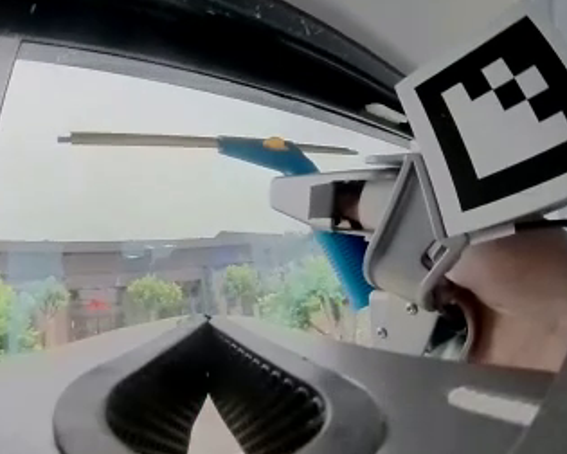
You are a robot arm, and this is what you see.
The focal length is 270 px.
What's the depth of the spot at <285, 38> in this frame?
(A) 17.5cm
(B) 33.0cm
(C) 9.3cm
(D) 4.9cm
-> (A) 17.5cm
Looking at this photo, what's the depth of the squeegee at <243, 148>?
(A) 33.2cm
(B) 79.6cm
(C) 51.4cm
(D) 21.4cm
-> (D) 21.4cm
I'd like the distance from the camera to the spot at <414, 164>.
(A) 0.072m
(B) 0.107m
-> (B) 0.107m
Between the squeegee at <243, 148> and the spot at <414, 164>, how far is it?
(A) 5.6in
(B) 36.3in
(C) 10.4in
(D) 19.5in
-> (A) 5.6in
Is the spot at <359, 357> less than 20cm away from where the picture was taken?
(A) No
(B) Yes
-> (B) Yes
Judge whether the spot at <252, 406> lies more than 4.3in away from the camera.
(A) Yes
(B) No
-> (B) No
